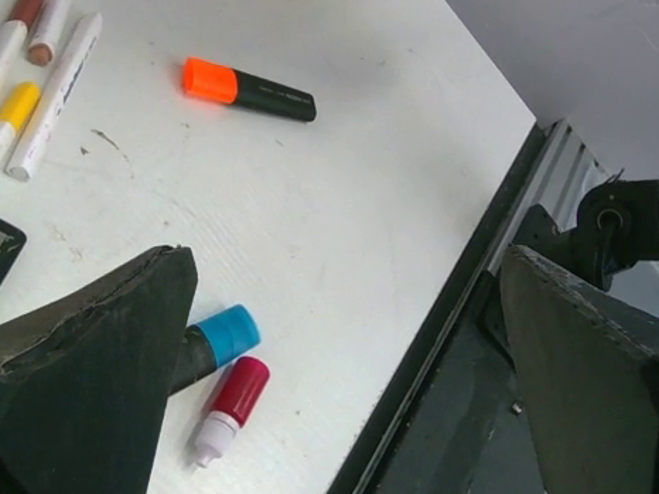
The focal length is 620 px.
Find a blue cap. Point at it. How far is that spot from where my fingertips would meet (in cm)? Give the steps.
Where the fingertips would meet: at (343, 259), depth ~ 14.9 cm
Blue cap: at (229, 327), depth ~ 33.2 cm
Ahead = object depth - fingertip depth = 33.2 - 14.9 = 18.3 cm
Right of the fingertips ~ -6.3 cm
Down from the fingertips ~ 5.9 cm
Total distance = sqrt(ahead**2 + right**2 + down**2) = sqrt(18.3**2 + (-6.3)**2 + 5.9**2) = 20.2 cm
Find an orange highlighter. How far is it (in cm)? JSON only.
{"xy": [214, 82], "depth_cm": 40.6}
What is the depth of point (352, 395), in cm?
38.7
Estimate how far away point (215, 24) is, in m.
0.455
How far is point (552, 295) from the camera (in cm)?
11.3
